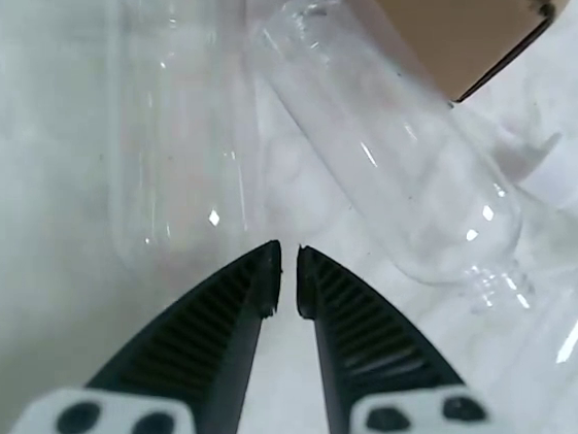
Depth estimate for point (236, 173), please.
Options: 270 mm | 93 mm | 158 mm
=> 158 mm
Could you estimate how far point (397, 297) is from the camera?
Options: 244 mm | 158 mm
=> 158 mm
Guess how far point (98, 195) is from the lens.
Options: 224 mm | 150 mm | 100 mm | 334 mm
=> 150 mm
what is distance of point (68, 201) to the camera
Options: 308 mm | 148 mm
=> 148 mm
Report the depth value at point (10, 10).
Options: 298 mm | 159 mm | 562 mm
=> 159 mm
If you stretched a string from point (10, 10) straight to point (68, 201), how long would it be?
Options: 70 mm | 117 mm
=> 70 mm
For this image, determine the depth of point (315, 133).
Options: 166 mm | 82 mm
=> 166 mm
